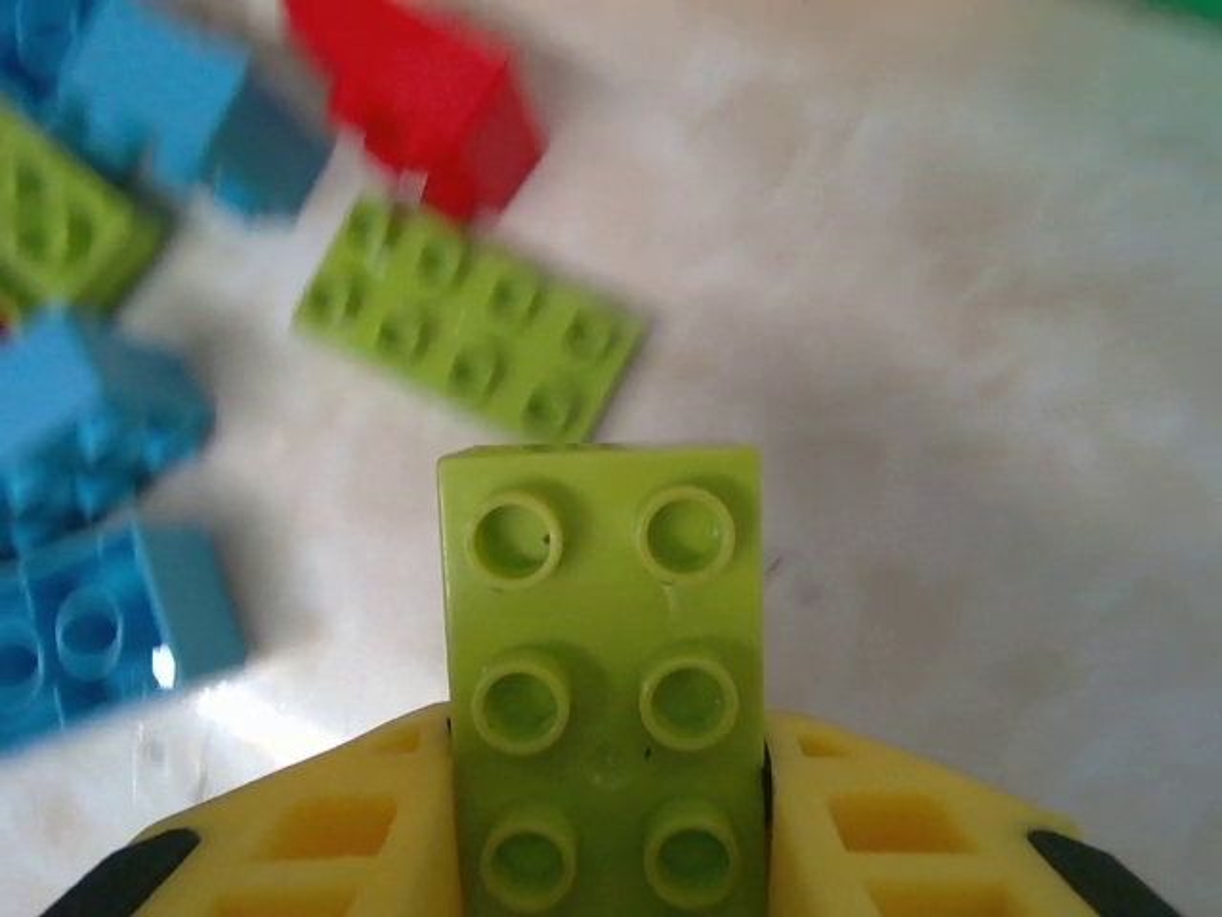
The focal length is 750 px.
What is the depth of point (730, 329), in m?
0.15
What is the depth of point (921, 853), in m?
0.06
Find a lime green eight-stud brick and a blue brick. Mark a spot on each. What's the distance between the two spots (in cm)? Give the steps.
Lime green eight-stud brick: pixel (79, 243), depth ≈ 15.3 cm
Blue brick: pixel (104, 409), depth ≈ 13.0 cm
Difference across the image ≈ 4.2 cm
Depth difference = 15.3 − 13.0 = 2.3 cm
Distance = √(difference across the image² + depth difference²) = √(4.2² + 2.3²) = 4.8 cm
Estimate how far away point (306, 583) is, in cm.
15.2
